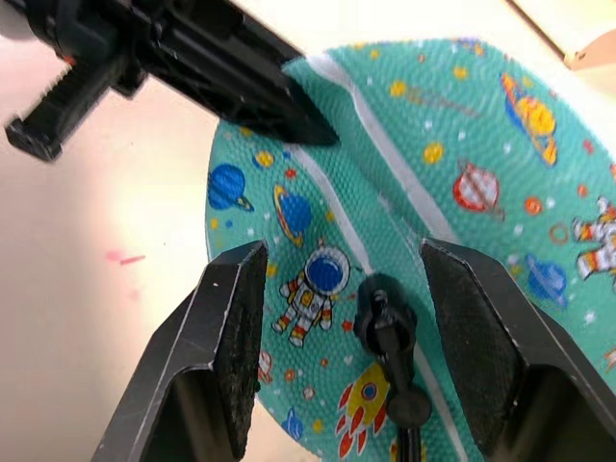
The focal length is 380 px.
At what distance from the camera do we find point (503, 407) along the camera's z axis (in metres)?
0.062

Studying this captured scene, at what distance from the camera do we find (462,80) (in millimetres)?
109

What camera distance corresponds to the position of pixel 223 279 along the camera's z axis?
0.073m

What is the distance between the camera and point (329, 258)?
6.06 inches

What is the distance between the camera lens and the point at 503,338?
0.062 meters

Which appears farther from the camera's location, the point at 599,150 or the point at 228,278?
the point at 599,150

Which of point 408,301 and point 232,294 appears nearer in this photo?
point 232,294

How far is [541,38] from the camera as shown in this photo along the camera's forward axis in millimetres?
409

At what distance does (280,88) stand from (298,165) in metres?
0.032

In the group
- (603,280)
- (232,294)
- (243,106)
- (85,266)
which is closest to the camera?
(232,294)

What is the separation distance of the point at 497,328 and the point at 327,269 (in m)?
0.094

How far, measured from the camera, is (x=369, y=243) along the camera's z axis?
0.475 feet

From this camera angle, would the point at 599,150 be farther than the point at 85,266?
No

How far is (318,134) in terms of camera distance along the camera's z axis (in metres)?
0.136

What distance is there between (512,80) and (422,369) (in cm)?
9.2

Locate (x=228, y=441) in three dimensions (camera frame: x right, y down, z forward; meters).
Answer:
(-0.014, 0.038, 0.065)

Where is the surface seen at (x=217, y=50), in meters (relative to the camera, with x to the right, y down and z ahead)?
(-0.029, -0.056, 0.120)

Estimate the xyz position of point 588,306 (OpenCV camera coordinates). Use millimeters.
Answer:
(77, 22, 101)

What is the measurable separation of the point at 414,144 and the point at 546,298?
0.182 ft

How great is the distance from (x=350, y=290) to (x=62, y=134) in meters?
0.113

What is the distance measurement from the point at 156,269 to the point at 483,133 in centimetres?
19.1

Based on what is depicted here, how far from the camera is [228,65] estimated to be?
0.400 feet

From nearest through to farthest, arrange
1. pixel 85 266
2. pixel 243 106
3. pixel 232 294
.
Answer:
pixel 232 294 → pixel 243 106 → pixel 85 266
